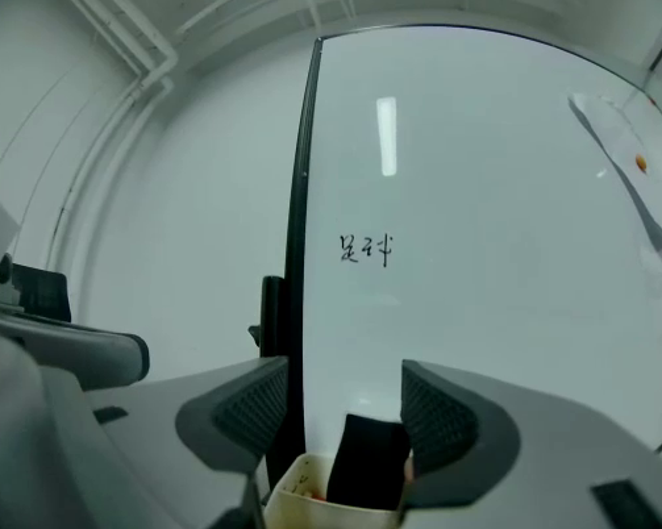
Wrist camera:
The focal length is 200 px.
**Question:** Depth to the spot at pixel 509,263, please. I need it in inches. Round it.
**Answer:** 5in.

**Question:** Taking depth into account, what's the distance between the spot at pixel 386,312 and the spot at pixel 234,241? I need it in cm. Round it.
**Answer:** roughly 62cm

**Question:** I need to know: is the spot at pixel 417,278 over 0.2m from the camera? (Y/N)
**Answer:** N.

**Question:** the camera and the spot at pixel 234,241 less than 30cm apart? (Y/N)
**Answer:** N.

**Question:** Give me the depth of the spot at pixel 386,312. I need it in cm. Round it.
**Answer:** Maybe 16cm.

